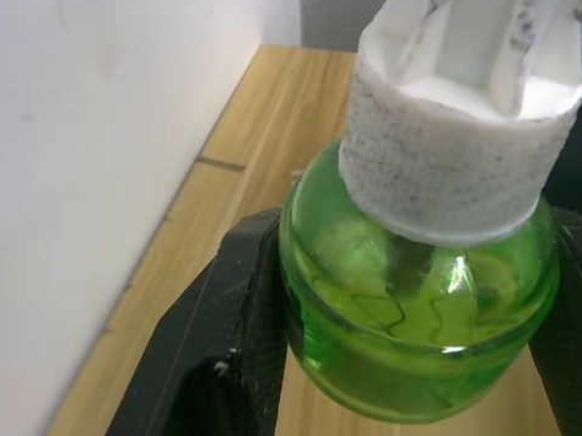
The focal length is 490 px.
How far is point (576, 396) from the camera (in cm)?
6.8
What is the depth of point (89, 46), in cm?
27.1
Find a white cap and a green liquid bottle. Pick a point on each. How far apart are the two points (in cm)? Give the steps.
White cap: at (468, 82), depth ≈ 5.3 cm
Green liquid bottle: at (405, 328), depth ≈ 6.2 cm
Offset in the image plane ≈ 3.0 cm
Depth offset = 6.2 - 5.3 = 0.9 cm
Distance = sqrt(offset in the image plane^2 + depth offset^2) = sqrt(3.0^2 + 0.9^2) = 3.1 cm
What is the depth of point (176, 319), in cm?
6.3
